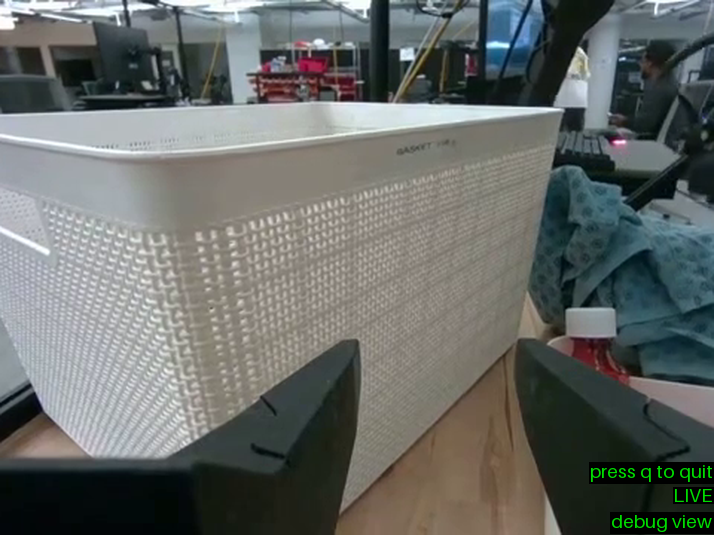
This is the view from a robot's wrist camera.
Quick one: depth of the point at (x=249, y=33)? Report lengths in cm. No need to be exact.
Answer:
463 centimeters
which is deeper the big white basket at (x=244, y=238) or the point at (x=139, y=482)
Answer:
The big white basket at (x=244, y=238)
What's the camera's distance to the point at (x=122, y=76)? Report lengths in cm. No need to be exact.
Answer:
384 centimeters
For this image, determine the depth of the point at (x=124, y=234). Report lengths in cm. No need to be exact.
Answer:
17 centimeters
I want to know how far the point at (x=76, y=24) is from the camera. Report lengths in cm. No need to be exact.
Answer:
484 centimeters
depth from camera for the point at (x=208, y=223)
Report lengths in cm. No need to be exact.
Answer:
16 centimeters
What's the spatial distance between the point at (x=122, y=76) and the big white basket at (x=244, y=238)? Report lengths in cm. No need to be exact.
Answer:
431 centimeters
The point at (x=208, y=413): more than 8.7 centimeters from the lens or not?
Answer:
Yep
